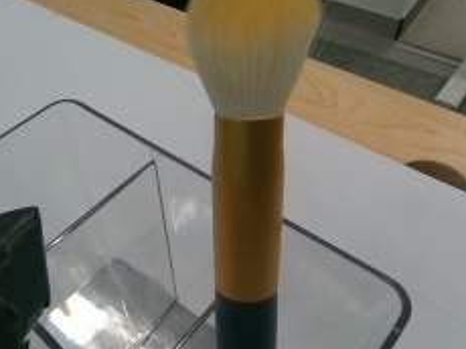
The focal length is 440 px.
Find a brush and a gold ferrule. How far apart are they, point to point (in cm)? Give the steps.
Brush: pixel (254, 11), depth ~ 8.3 cm
Gold ferrule: pixel (248, 141), depth ~ 9.6 cm
Gap across the image ~ 2.3 cm
Depth gap = 9.6 - 8.3 = 1.3 cm
Distance = sqrt(gap across the image**2 + depth gap**2) = sqrt(2.3**2 + 1.3**2) = 2.6 cm
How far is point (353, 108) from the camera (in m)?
0.338
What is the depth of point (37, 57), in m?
0.353
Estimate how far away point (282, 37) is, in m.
0.084
